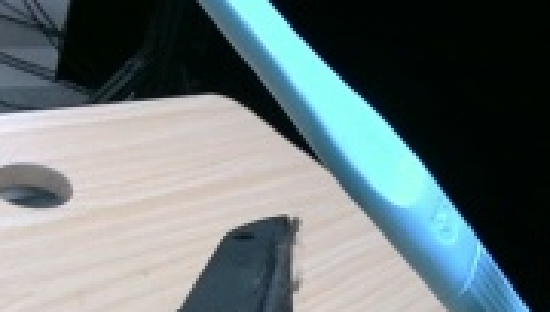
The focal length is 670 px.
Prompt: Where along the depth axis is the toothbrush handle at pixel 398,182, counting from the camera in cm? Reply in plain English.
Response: 9.2 cm from the camera.

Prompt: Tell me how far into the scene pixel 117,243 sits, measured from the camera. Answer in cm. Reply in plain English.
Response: About 43.4 cm.

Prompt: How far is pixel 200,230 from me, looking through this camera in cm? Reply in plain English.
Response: I'd estimate 47.1 cm.

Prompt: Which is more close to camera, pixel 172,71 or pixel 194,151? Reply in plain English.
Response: Pixel 194,151 is the nearer one.

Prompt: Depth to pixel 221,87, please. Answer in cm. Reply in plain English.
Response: Its depth is about 144.4 cm.

